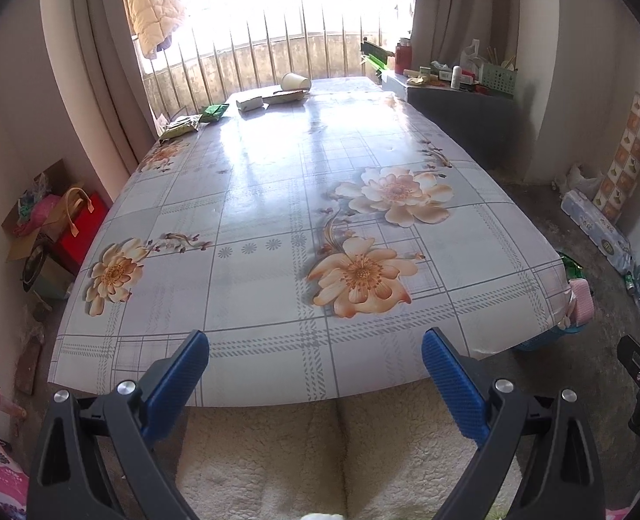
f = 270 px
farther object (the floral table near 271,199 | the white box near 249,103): The white box.
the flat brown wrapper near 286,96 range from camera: 52.4 cm.
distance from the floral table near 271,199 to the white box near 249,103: 37.5 cm.
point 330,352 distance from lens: 17.8 cm.
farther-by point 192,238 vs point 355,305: 6.6 cm.
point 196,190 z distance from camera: 32.9 cm.
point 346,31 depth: 151.5 cm.
